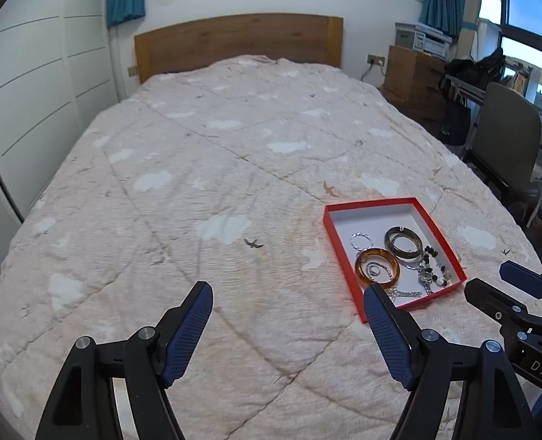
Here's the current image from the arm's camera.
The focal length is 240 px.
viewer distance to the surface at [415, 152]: 0.623 m
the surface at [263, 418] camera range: 0.214 m
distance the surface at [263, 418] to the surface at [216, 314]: 0.157 m
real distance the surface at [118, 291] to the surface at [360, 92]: 1.266 m
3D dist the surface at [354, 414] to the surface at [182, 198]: 0.482 m
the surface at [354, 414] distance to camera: 0.200 m
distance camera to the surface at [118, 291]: 0.323 m
